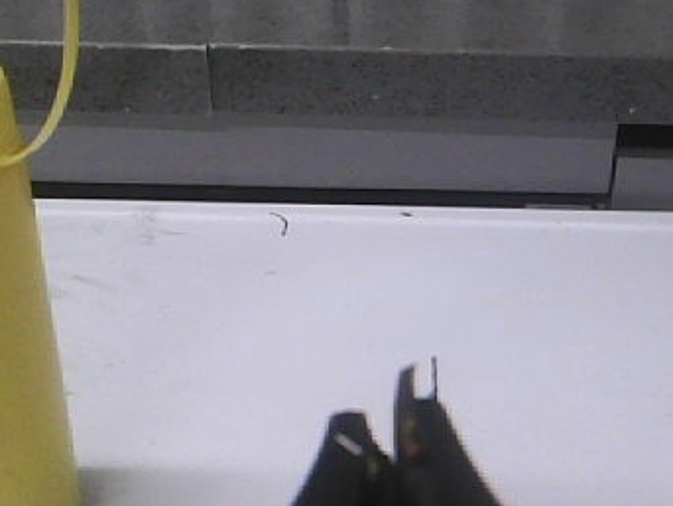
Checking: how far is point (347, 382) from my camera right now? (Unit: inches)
~16.4 in.
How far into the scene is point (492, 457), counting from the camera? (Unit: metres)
~0.375 m.
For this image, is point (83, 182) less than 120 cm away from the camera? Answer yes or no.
Yes.
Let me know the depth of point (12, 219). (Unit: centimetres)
~27.3 cm.
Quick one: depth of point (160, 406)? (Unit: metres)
~0.405 m.
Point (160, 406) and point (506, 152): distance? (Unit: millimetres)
~250 mm.
